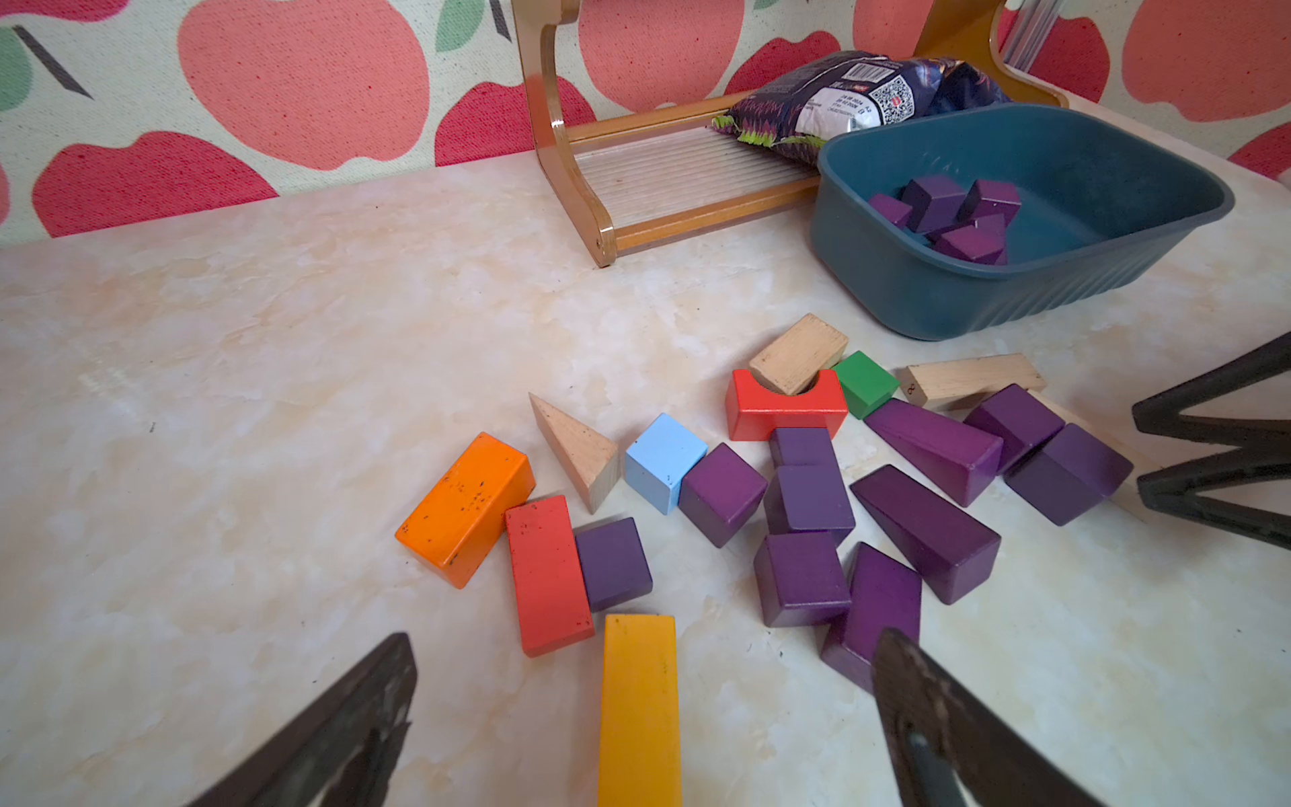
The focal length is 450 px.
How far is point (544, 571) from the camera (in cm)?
19.9
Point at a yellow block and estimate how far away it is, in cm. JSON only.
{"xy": [640, 734], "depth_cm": 16.4}
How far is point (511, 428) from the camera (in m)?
0.264
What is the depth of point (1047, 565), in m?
0.215
